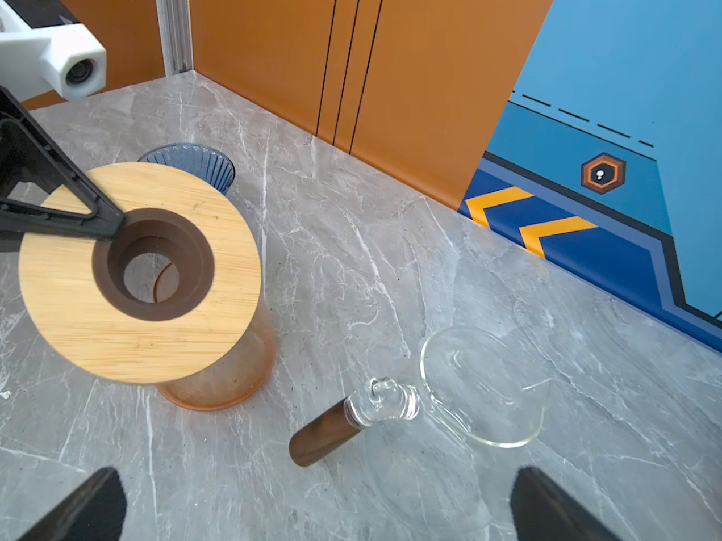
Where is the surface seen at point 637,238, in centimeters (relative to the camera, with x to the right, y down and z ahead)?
(33.4, -3.7, 50.6)

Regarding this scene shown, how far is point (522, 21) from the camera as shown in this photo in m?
0.46

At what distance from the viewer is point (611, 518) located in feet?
1.05

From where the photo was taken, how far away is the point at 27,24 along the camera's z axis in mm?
190

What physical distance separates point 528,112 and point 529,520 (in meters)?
0.50

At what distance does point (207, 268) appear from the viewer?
0.725ft

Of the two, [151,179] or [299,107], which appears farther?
[299,107]

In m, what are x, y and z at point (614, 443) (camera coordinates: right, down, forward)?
(0.223, 0.144, 0.367)

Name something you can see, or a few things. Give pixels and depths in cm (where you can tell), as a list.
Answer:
- ring (145,339)
- dripper (482,388): 37.0 cm
- carafe (230,383): 31.1 cm

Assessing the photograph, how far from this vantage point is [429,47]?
51.7cm

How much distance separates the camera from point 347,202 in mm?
528

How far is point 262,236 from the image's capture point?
0.45 m

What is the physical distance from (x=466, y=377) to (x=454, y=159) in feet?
1.04

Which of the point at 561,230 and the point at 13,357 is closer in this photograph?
the point at 13,357

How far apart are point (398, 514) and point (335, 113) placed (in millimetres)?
548

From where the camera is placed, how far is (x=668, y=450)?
375mm

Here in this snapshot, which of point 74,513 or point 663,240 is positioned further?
point 663,240
